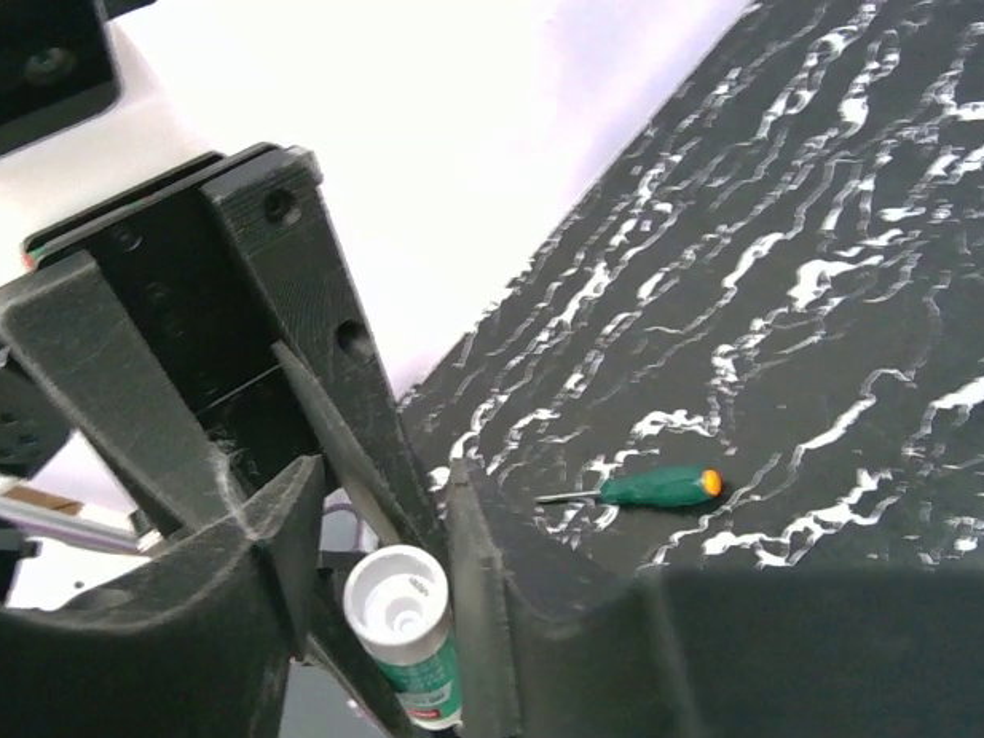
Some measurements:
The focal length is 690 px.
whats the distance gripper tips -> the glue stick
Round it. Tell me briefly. The distance from the fingertips to the glue stick is 3cm.
